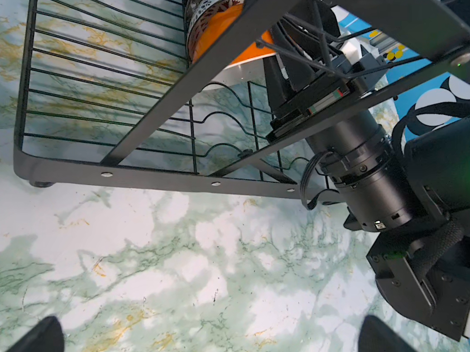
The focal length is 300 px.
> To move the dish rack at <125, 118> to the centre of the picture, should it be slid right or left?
right
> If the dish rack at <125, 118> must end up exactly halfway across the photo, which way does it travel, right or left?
right
